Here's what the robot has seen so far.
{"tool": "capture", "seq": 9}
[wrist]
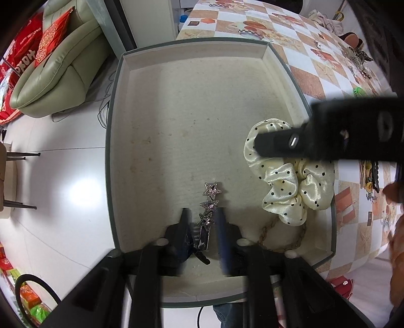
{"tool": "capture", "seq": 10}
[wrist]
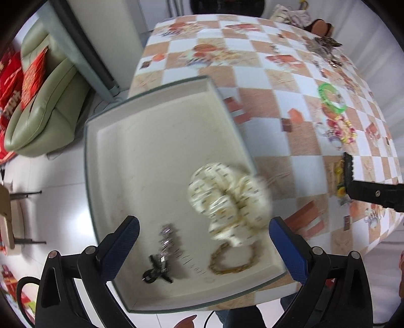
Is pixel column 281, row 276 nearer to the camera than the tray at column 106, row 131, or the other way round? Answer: pixel column 281, row 276
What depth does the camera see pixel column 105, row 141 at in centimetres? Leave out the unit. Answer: 21.6
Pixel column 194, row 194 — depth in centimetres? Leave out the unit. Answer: 17.8
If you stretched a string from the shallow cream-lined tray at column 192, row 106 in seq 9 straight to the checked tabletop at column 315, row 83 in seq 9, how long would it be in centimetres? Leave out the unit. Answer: 22.3
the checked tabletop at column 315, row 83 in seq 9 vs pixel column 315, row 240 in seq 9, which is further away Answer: checked tabletop at column 315, row 83 in seq 9
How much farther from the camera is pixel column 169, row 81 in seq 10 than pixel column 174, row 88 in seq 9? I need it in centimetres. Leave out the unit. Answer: 7.6
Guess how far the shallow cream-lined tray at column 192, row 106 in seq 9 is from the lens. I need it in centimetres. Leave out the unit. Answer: 16.3
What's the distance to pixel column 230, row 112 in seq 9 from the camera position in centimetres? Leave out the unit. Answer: 16.3
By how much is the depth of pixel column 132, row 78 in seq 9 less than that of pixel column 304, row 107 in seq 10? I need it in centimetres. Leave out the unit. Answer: 5.3
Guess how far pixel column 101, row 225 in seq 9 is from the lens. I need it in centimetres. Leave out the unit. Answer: 68.1
